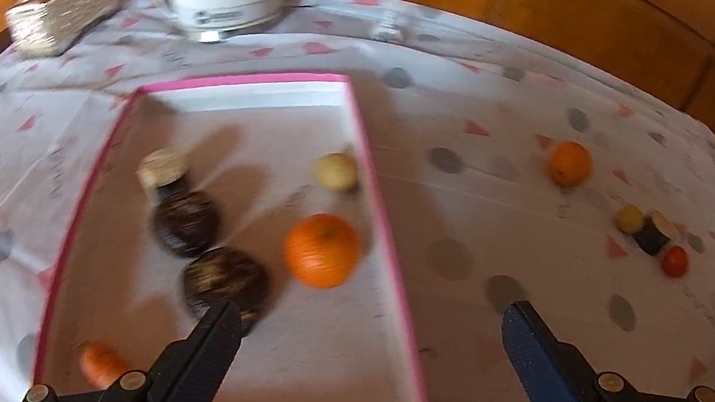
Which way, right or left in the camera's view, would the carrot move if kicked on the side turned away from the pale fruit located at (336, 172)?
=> right
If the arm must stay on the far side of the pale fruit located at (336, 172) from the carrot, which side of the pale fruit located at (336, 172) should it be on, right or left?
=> right
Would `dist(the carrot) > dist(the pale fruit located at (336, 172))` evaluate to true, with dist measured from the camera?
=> no
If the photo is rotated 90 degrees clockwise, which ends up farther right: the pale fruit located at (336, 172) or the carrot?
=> the pale fruit
